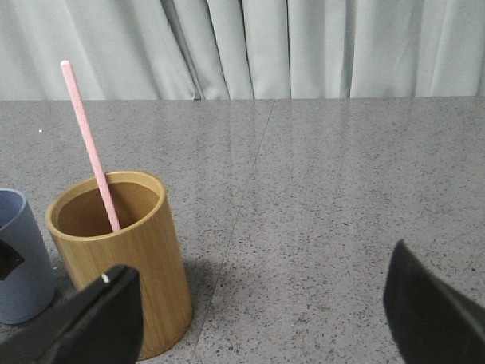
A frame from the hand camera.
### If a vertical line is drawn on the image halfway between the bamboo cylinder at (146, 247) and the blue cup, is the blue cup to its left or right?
left

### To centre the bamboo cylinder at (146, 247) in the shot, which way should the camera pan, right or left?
left

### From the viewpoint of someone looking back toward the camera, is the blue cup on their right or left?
right

